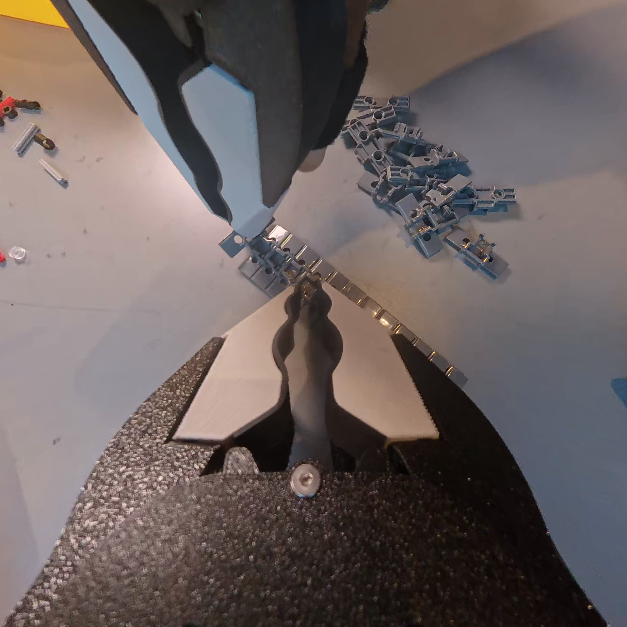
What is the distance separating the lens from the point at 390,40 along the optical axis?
7.66 inches

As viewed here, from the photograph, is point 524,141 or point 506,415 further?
point 524,141

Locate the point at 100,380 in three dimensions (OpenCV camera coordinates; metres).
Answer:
(-0.126, 0.040, 0.156)

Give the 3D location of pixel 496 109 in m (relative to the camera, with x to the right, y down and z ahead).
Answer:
(0.125, -0.140, 0.180)

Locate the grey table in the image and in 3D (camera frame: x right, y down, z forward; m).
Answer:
(118, 339), at (-0.119, 0.016, 0.160)

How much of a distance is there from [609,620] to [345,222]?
0.240 metres

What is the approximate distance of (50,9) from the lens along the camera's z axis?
19.4 centimetres

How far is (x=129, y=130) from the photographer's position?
18.9 cm

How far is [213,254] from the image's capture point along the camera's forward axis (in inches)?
6.64

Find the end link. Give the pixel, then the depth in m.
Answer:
(232, 244), 0.158 m

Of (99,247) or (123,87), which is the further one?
(99,247)

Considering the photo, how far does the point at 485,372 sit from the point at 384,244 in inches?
3.74

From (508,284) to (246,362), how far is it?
0.160 meters

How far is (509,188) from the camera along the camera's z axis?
0.161m

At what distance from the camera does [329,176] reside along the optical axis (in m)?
0.176

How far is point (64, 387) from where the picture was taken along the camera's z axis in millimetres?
155

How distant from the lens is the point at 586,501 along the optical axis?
13.4 centimetres

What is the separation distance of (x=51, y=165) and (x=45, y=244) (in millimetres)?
60
